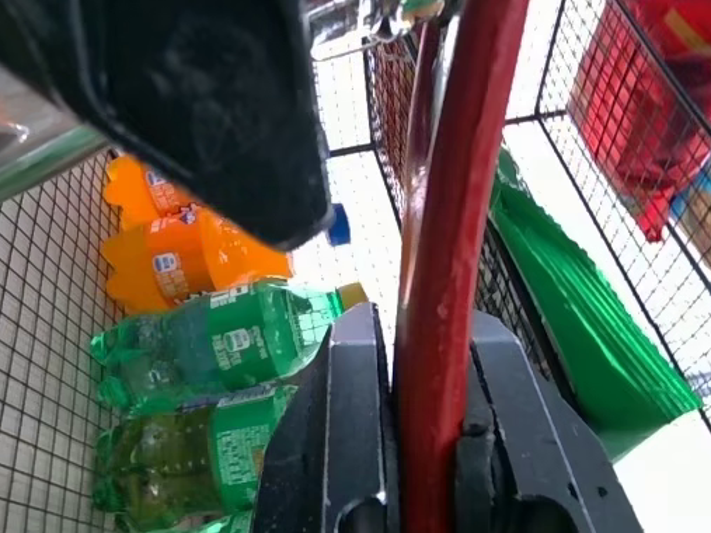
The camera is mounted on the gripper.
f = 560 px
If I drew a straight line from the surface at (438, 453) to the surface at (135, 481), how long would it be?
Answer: approx. 29.8 centimeters
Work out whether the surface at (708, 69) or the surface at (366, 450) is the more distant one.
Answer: the surface at (708, 69)
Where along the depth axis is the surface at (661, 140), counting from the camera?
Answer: approx. 38.7 centimeters
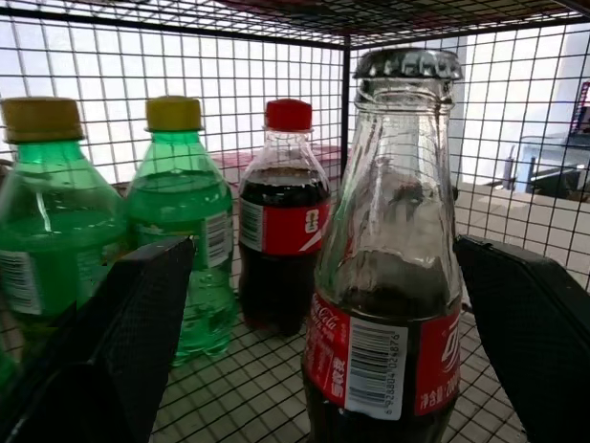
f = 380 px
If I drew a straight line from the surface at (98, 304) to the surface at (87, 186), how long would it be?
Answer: approx. 14.9 centimeters
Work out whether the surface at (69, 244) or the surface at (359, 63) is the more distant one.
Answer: the surface at (69, 244)
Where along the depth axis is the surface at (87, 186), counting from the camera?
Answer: approx. 19.0 centimeters
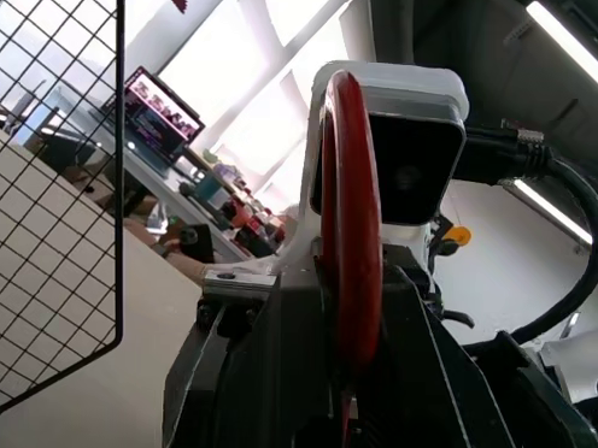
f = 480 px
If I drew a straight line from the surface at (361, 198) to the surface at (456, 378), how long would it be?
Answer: approx. 2.7 centimeters
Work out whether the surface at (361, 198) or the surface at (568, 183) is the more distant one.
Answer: the surface at (568, 183)
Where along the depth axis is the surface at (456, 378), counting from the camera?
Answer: approx. 6.3 centimeters
